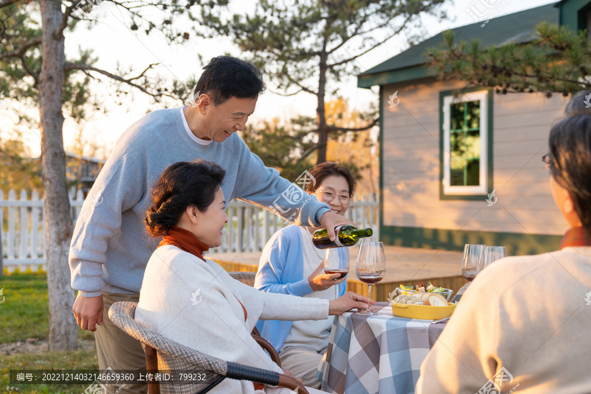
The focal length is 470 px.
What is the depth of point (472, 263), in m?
2.27
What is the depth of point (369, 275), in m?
2.09
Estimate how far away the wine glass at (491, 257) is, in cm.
223.2
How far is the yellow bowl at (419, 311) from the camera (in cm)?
207.6
